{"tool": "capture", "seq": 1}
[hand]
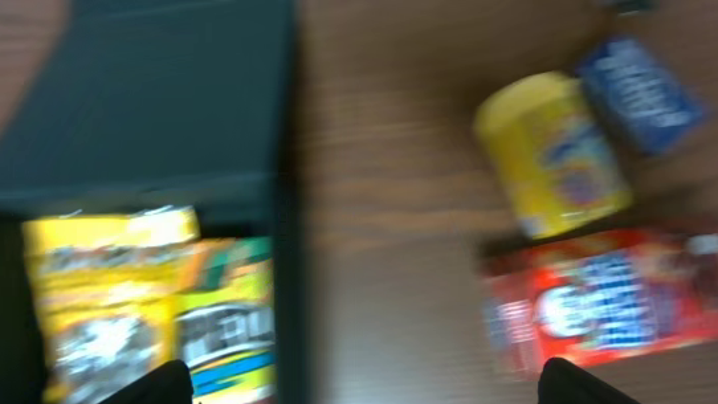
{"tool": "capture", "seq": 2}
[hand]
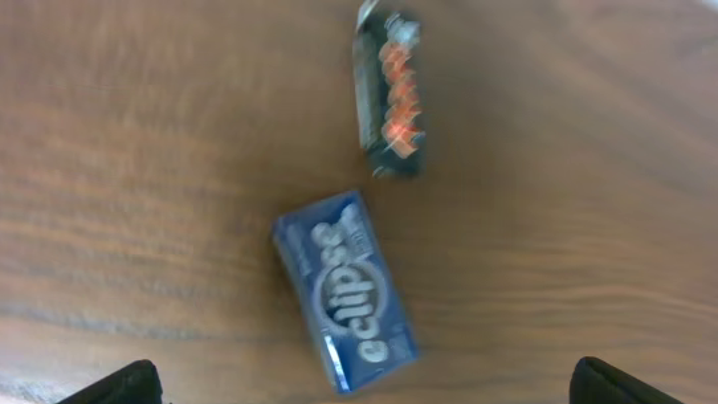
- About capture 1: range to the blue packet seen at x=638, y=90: 27.5 cm.
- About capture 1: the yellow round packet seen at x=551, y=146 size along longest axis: 9.3 cm.
